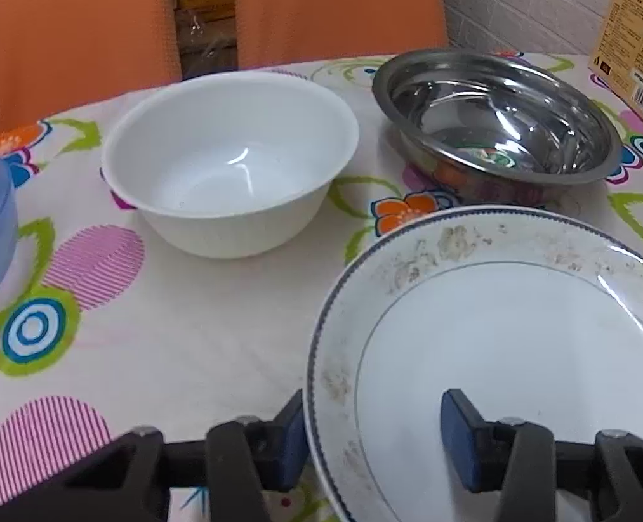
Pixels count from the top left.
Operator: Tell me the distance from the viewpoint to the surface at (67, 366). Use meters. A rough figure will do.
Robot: 0.18
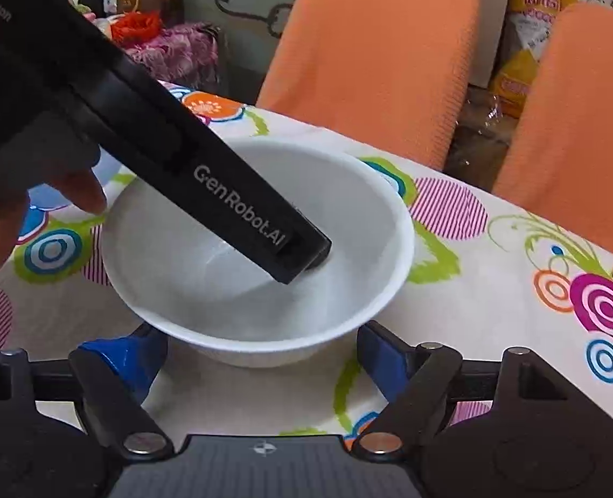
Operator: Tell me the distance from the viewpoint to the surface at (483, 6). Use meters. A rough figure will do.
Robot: 0.73
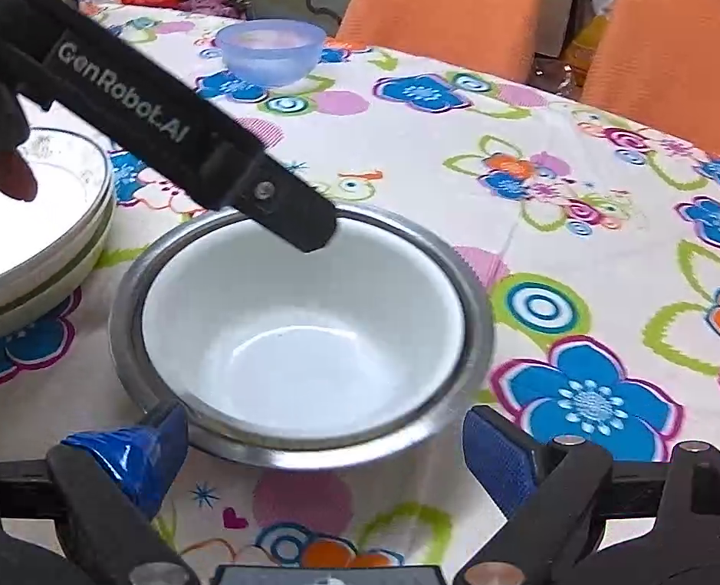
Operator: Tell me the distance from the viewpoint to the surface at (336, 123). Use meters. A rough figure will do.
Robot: 0.44
